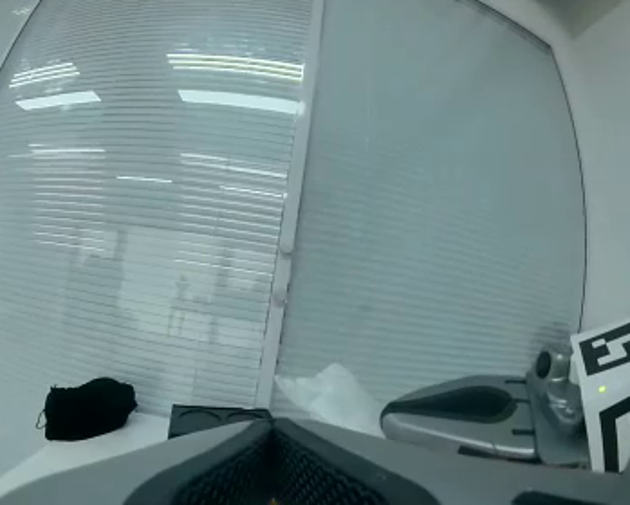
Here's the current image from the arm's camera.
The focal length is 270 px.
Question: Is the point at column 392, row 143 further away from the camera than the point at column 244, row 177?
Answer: yes

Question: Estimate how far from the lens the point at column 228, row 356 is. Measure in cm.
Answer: 54.4

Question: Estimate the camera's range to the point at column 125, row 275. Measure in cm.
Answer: 52.1

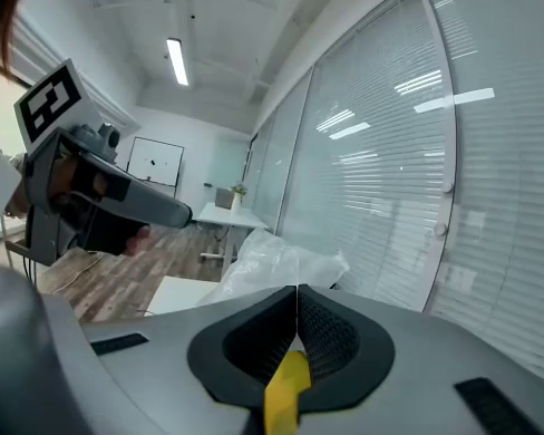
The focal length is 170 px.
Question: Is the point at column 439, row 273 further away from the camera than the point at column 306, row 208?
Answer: no

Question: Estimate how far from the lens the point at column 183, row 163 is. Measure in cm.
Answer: 363.8

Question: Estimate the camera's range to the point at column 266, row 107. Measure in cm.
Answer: 275.0

